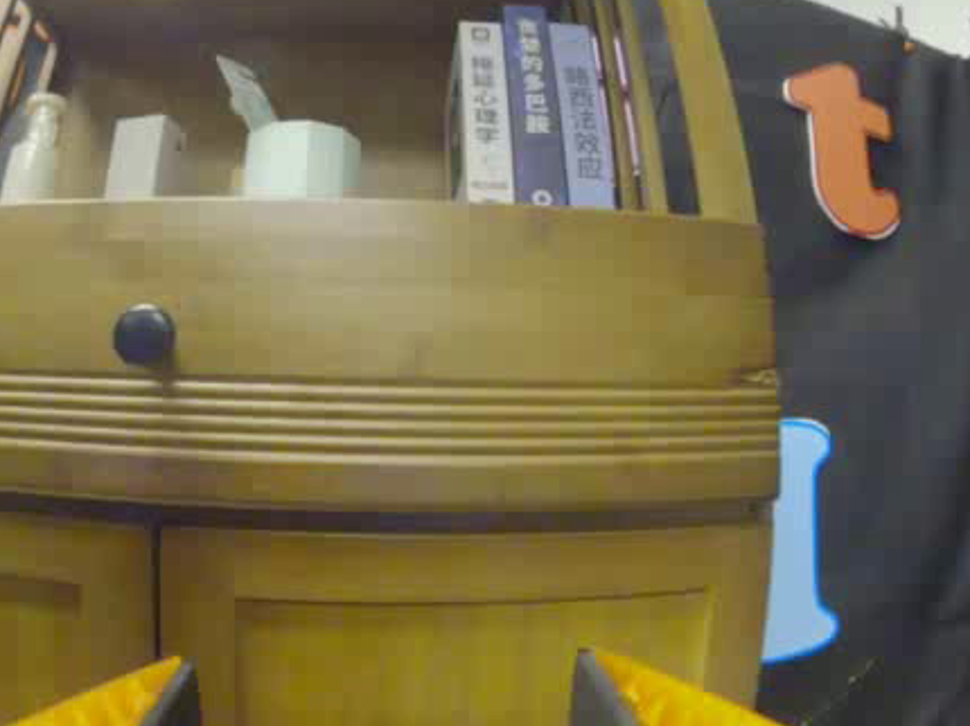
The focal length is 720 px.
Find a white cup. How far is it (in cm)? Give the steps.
Location: (303, 154)
Edge pixels: (244, 158), (359, 158)
Span in pixels = 359 - 244 = 115 px
True span ≈ 8.9 cm
Distance = focal length * true span / span in pixels = 720 * 8.9 / 115 = 55.7 cm
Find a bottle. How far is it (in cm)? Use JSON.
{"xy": [32, 161], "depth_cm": 66.7}
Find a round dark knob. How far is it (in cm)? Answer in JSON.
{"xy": [143, 334], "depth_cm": 27.9}
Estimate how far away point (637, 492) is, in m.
0.29
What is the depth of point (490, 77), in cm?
64.3
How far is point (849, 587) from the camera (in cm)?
80.2
